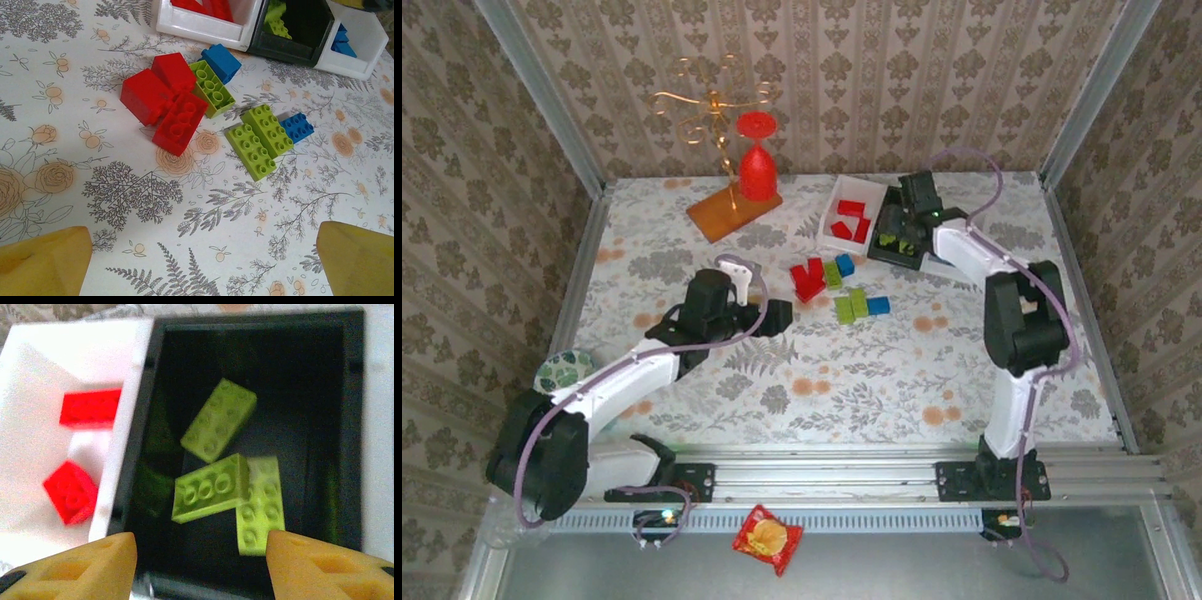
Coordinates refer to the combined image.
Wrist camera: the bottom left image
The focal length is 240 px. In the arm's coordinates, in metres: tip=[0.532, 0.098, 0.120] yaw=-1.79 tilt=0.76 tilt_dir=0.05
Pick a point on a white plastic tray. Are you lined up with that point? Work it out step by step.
White plastic tray: pixel (37, 372)
Spot straight below the gripper: (231, 533)
Gap right in the picture ≈ -0.145 m
Gap up in the picture ≈ 0.128 m
Picture right, in the arm's axes = (cos(yaw), sin(yaw)) = (cos(-1.79), sin(-1.79)) = (-0.217, -0.976)
Picture up, in the arm's axes = (-sin(yaw), cos(yaw)) = (0.976, -0.217)
Move = gap right × picture right + gap up × picture up = -0.145 × (-0.217, -0.976) + 0.128 × (0.976, -0.217) = (0.156, 0.114) m
Target = tip + move = (0.532, 0.098) + (0.156, 0.114) = (0.688, 0.212) m
Distance to move = √(0.156² + 0.114²) = 0.193 m
Lined up (within 0.02 m)? 0.193 ≥ 0.02, so no
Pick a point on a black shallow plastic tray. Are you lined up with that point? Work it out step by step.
Black shallow plastic tray: pixel (308, 384)
Spot straight below the gripper: (231, 533)
Gap right in the picture ≈ 0.067 m
Gap up in the picture ≈ 0.106 m
Picture right, in the arm's axes = (cos(yaw), sin(yaw)) = (cos(-1.79), sin(-1.79)) = (-0.217, -0.976)
Picture up, in the arm's axes = (-sin(yaw), cos(yaw)) = (0.976, -0.217)
Move = gap right × picture right + gap up × picture up = 0.067 × (-0.217, -0.976) + 0.106 × (0.976, -0.217) = (0.089, -0.088) m
Target = tip + move = (0.532, 0.098) + (0.089, -0.088) = (0.621, 0.010) m
Distance to move = √(0.089² + (-0.088)²) = 0.125 m
Lined up (within 0.02 m)? 0.125 ≥ 0.02, so no
